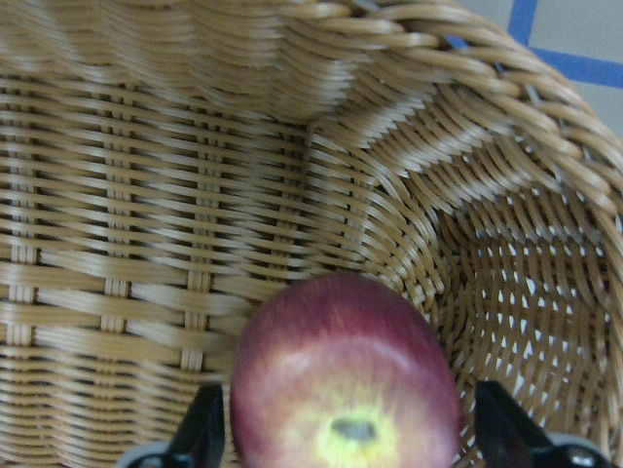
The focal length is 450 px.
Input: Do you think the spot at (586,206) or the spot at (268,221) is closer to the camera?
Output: It looks like the spot at (586,206) is nearer.
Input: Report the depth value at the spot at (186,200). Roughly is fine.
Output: I'd say 175 millimeters.
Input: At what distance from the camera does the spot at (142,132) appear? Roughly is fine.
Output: 165 millimeters or so.
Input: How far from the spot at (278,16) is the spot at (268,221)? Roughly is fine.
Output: roughly 83 millimeters
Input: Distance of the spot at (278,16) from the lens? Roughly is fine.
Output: About 116 millimeters.
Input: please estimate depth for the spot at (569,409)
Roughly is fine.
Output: It's 167 millimeters away.
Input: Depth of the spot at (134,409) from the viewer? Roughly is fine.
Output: The depth is 193 millimeters.
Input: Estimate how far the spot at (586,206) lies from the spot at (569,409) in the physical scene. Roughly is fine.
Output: Straight line: 80 millimeters.
